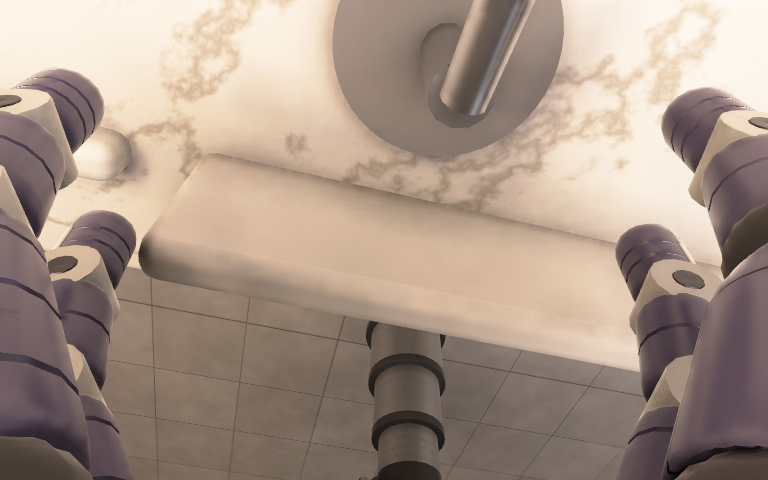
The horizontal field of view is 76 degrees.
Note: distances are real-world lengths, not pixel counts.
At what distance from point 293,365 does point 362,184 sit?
150.3 centimetres

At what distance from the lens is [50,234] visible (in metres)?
0.327

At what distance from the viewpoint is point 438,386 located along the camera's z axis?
36.86 inches

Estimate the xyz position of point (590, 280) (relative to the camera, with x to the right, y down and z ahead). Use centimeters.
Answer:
(11.7, 2.3, 27.7)

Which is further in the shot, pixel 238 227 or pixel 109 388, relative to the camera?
pixel 109 388

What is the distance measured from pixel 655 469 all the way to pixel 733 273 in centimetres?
5.4

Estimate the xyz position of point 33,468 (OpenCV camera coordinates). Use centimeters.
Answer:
(-3.9, 2.6, 5.5)

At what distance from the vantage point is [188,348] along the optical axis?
65.31 inches

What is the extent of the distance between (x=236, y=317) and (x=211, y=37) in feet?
4.651

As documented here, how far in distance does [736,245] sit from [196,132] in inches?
10.36

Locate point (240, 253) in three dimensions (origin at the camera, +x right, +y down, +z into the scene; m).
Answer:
(-0.065, 0.006, 0.224)

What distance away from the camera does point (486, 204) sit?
0.308m

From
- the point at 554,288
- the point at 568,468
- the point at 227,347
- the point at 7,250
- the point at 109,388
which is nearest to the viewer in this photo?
the point at 7,250

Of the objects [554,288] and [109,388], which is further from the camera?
[109,388]

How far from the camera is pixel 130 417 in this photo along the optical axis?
1.884 metres

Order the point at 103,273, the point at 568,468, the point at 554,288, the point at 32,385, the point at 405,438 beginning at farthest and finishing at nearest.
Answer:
1. the point at 568,468
2. the point at 405,438
3. the point at 554,288
4. the point at 103,273
5. the point at 32,385

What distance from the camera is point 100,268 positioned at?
0.584ft

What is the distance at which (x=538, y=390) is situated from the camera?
5.738 ft

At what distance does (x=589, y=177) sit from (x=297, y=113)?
0.177 metres

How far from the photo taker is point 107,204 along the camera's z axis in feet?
1.026

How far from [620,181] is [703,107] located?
0.136 meters

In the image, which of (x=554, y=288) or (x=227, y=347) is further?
(x=227, y=347)

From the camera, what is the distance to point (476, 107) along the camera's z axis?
0.172 metres
